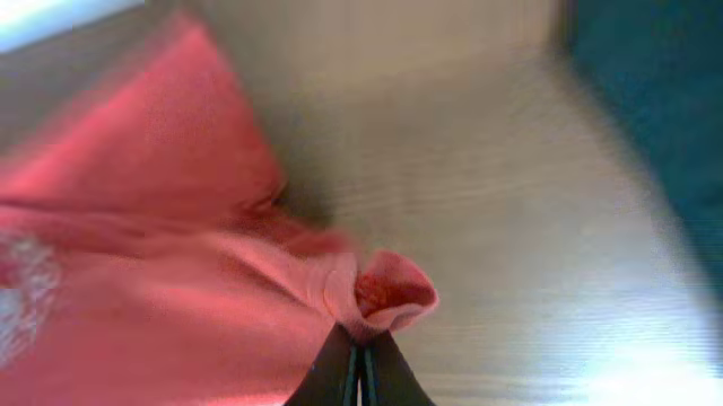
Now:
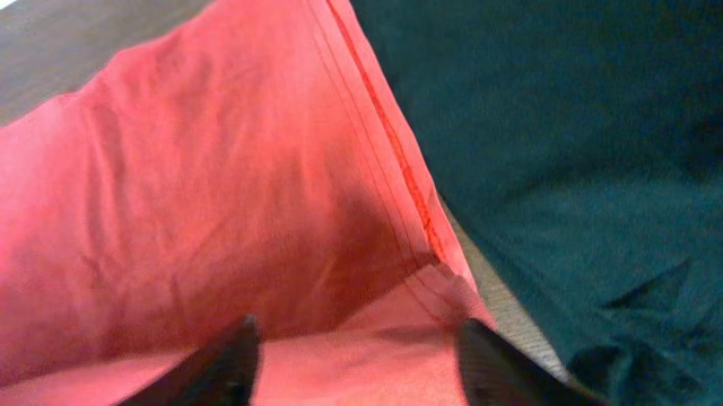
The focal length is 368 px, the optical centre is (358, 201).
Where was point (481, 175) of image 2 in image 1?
[696, 181]
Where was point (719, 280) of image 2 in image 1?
out of view
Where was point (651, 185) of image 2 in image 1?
out of view
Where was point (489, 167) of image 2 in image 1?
[704, 176]
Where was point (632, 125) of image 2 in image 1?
out of view
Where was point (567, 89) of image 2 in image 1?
out of view
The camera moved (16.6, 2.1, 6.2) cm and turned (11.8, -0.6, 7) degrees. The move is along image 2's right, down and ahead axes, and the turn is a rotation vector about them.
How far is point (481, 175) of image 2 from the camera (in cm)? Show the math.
In image 1: (696, 181)
Lens distortion: small
Without the rotation = (696, 181) rotated by (-11.8, 0.6, -7) degrees = (702, 215)
Disparity in x = 702 − 481 = 221 px
Pixels from centre = 702 − 358 = 344 px
Depth = (focal length × move right − pixels from centre × move ahead) ÷ disparity = (368 × 16.6 − 344 × 6.2) ÷ 221 = (6108.8 − 2132.8) ÷ 221 = 3976 ÷ 221 = 18.0 cm
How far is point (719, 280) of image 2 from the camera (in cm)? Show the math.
In image 1: out of view, so can't triangulate
Depth ≈ 14.2 cm
